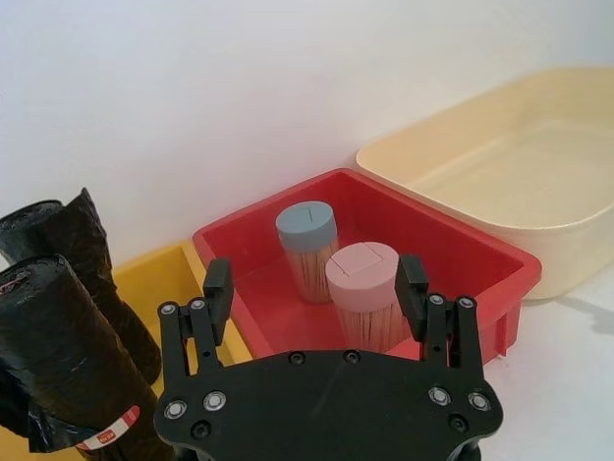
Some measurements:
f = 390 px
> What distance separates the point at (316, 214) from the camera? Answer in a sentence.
I'd say 32.6 cm.
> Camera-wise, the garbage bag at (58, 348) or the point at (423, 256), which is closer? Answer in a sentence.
I'd say the garbage bag at (58, 348).
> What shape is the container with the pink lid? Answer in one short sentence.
It is cylindrical.
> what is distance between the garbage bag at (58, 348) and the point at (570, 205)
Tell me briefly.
Estimated: 44.1 cm.
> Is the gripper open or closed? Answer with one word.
Open
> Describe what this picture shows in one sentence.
A black gripper is in front of a red bin holding two containers of toothpicks, with a yellow bin holding rolls of black plastic bags on the left and an empty cream-coloured tub on the right.
